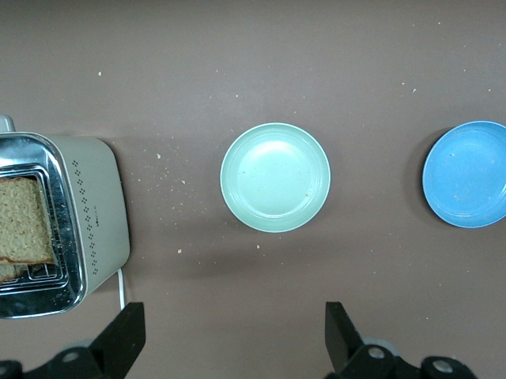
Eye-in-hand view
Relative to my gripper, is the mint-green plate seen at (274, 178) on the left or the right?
Right.

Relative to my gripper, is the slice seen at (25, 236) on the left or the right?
Left.

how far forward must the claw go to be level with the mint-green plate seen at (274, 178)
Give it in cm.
Approx. 41.1 centimeters.

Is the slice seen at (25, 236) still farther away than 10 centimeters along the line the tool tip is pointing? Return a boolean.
true

